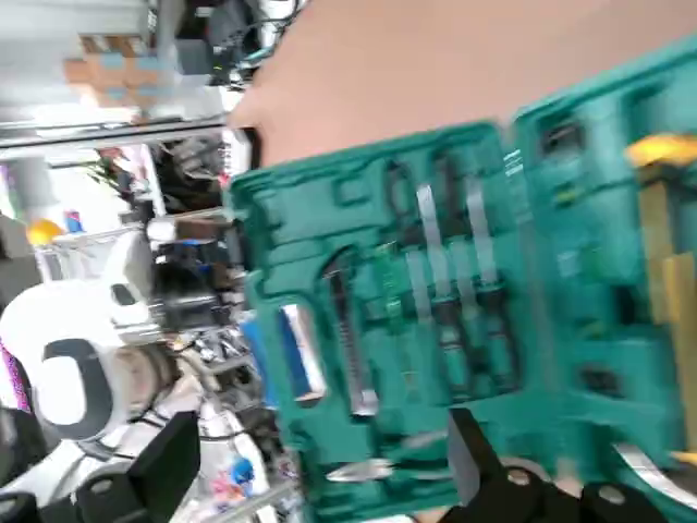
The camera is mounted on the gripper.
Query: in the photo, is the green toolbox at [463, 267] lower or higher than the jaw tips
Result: higher
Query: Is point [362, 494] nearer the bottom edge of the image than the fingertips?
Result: yes
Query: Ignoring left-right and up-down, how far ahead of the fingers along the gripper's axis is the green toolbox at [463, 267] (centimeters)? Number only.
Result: 18.4
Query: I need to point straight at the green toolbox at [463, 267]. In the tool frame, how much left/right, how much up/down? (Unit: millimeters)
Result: 98 to the right and 30 up
